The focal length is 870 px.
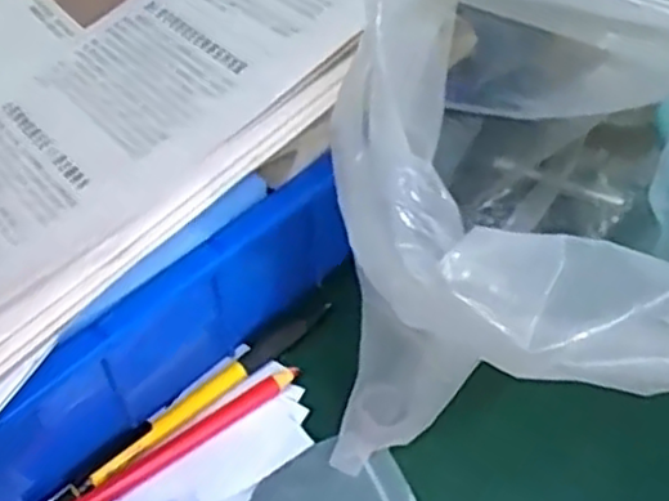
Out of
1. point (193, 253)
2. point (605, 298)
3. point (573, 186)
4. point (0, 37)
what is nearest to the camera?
point (605, 298)

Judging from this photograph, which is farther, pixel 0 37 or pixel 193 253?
pixel 0 37

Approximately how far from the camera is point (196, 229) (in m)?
0.329

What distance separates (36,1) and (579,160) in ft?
0.841

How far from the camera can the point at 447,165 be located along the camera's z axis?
1.327ft

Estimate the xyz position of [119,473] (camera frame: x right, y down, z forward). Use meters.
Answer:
(-0.091, 0.094, 0.362)

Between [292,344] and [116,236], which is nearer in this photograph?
[116,236]

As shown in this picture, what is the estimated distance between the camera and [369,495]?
35.7 cm

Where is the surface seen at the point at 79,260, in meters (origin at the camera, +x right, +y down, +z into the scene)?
(-0.088, 0.004, 0.297)

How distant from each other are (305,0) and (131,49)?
74 millimetres

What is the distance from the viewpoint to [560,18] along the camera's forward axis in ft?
1.008

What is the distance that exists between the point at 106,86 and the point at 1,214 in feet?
0.224

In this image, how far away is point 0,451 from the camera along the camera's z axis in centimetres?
34.1

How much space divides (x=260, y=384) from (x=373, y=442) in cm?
5.8

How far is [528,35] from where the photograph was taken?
325 mm

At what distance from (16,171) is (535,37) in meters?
0.199

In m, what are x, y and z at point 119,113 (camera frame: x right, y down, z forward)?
(-0.084, -0.053, 0.336)

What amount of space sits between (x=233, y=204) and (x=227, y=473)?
11.5 centimetres

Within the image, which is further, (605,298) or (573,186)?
(573,186)

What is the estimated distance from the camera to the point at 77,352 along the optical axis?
30.7cm

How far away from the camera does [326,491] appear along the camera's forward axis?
360mm

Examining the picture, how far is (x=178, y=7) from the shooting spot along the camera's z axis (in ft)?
1.199

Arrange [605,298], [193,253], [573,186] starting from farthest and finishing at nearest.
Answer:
1. [573,186]
2. [193,253]
3. [605,298]
